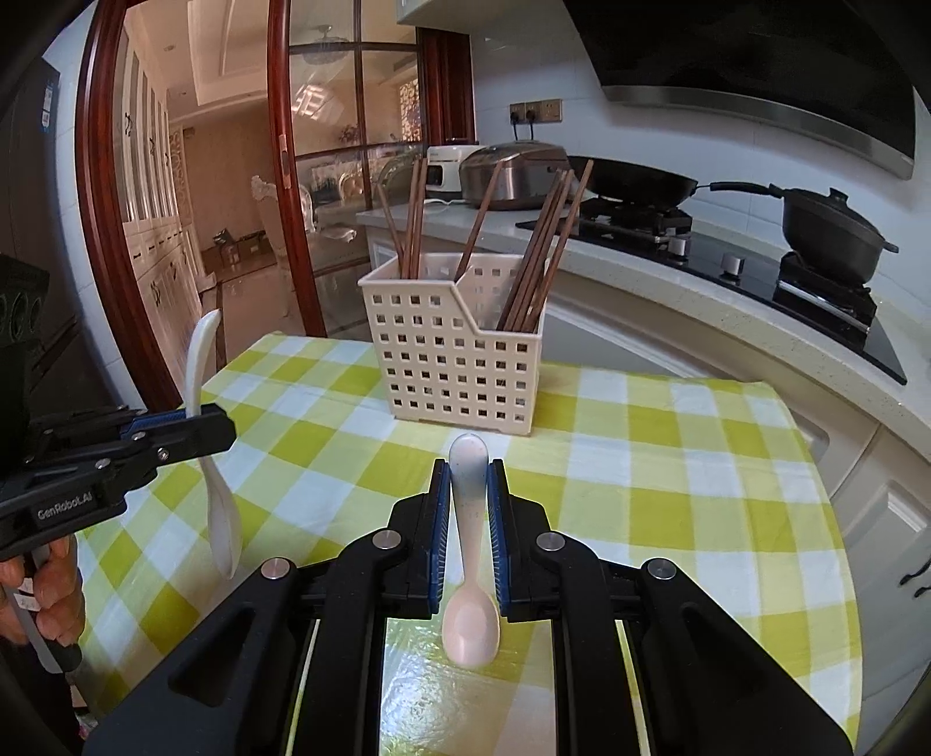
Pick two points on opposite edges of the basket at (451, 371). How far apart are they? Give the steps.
Physical span: about 16.4 cm
Opposite edges: (442, 422), (455, 253)
Span in the image = sqrt((455 - 442)^2 + (422 - 253)^2) = 169 px
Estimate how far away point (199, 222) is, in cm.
369.4
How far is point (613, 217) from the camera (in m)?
0.694
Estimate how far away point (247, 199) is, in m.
4.149
